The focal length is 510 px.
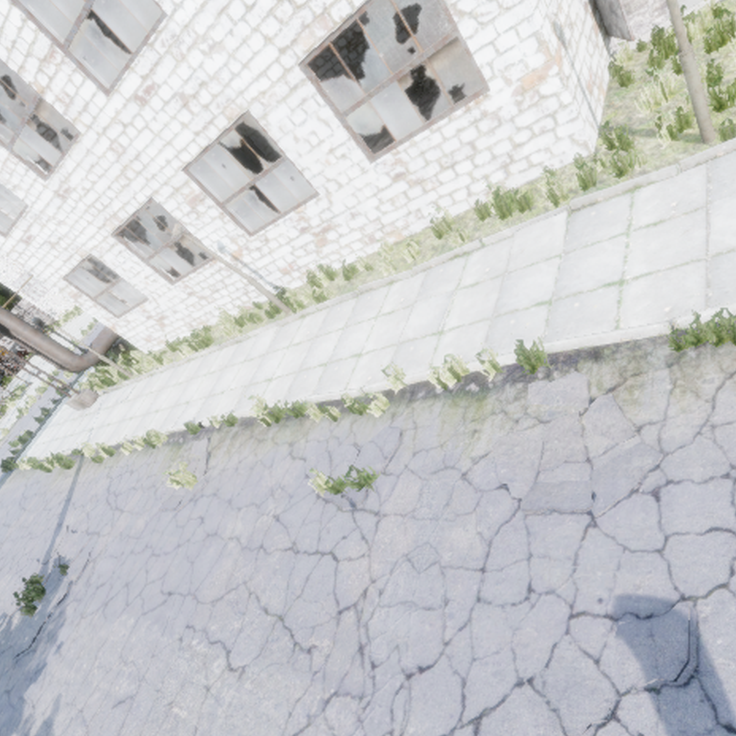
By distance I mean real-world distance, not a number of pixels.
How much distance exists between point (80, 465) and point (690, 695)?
63.3 feet

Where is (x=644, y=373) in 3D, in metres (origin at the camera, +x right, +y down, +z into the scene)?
(3.12, 0.08, 5.45)

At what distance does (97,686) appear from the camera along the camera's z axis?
8759 mm

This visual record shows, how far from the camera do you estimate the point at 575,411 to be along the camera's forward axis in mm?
5754

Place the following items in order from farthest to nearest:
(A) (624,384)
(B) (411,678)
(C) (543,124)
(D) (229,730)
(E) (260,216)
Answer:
(E) (260,216), (C) (543,124), (D) (229,730), (A) (624,384), (B) (411,678)

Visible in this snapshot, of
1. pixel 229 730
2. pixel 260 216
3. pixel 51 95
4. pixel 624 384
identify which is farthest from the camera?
pixel 260 216

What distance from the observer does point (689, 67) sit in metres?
6.67

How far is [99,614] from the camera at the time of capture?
10395mm

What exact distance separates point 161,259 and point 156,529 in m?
14.8

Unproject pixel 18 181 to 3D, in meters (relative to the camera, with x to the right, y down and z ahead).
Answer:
(-9.64, -5.06, 15.73)

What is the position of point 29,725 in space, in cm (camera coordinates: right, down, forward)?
(-628, 671, 943)

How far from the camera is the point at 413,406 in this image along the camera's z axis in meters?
7.88

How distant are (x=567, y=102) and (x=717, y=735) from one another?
8.94 meters

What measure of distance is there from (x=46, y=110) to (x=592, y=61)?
1992cm

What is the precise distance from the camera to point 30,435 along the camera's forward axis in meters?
27.2

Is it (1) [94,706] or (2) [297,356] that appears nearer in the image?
(1) [94,706]

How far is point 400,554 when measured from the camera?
612 centimetres

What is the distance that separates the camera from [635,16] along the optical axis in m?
10.5

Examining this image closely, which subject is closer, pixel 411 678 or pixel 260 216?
pixel 411 678

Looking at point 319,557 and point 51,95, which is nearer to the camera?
point 319,557

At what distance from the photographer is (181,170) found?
13136 millimetres

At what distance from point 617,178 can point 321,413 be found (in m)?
6.36

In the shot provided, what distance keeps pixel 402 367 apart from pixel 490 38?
210 inches
